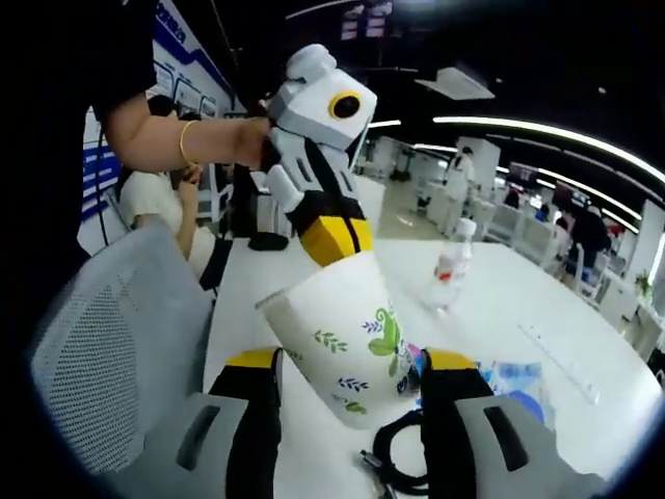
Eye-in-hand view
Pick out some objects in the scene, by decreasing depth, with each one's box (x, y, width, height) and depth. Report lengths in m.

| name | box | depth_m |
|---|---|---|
| white chair | [485, 205, 38, 41] | 2.374 |
| clear plastic bottle | [430, 218, 47, 94] | 0.338 |

